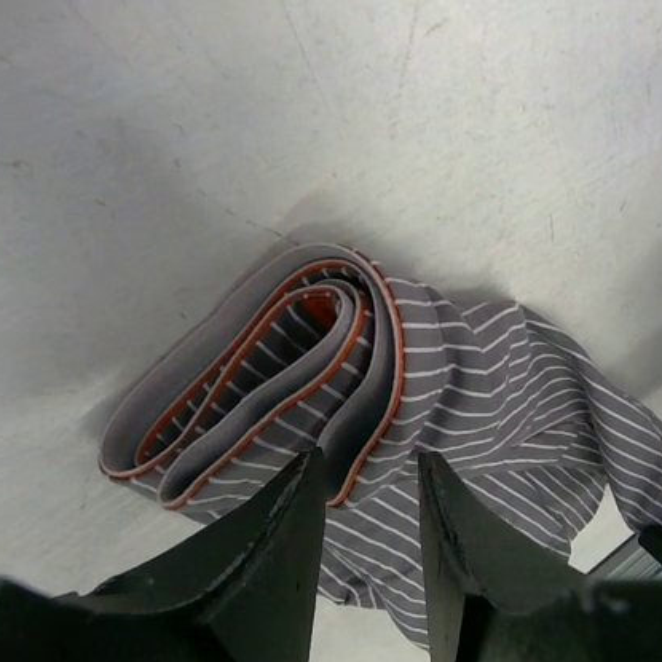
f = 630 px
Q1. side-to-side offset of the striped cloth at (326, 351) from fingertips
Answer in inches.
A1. left: 0.5 inches

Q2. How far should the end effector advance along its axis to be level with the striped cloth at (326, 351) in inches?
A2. 0.8 inches

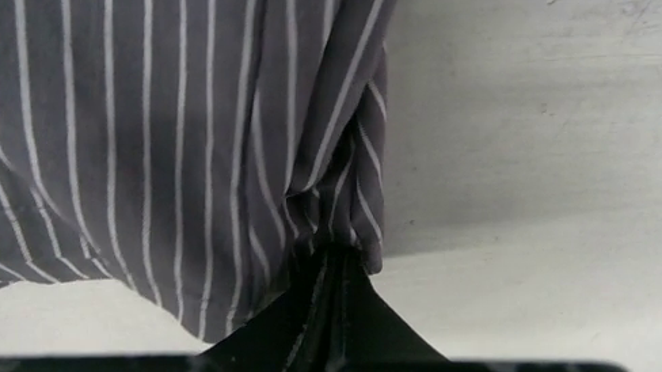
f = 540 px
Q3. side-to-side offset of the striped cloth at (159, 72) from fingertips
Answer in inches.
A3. left: 1.4 inches

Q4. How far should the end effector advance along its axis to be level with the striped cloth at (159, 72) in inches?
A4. 0.3 inches

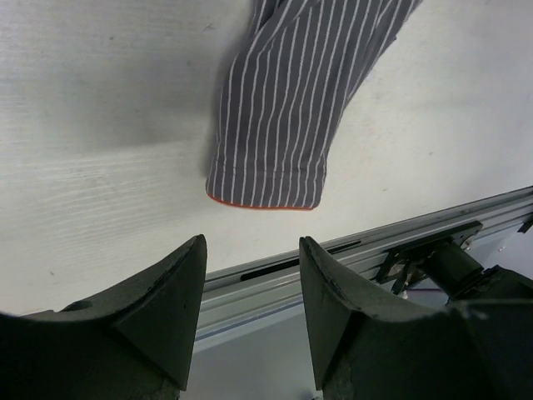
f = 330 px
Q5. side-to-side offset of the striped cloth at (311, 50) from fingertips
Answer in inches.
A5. right: 1.1 inches

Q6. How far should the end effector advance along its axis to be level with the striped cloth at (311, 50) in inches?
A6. 3.7 inches

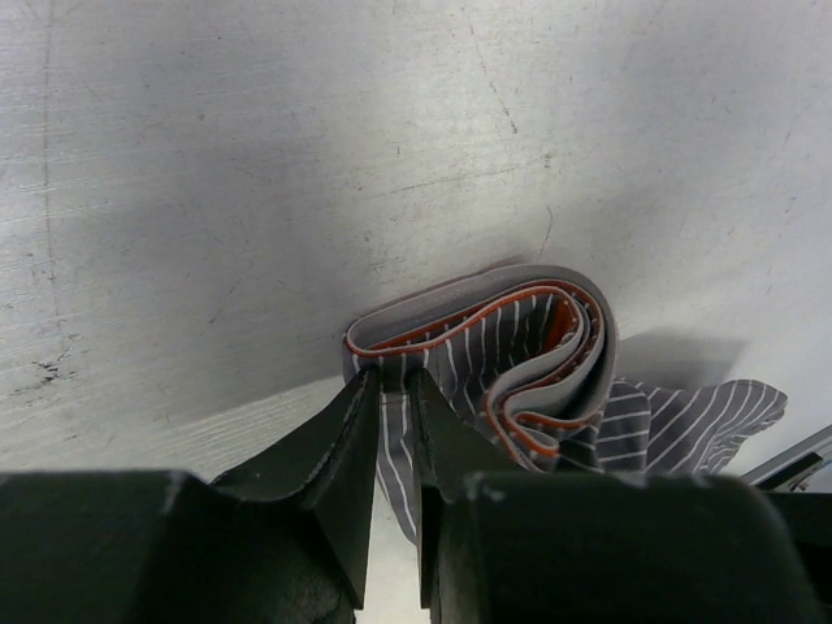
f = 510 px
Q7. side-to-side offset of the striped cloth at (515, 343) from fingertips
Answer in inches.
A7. right: 1.5 inches

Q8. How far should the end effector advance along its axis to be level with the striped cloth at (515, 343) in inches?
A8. 0.8 inches

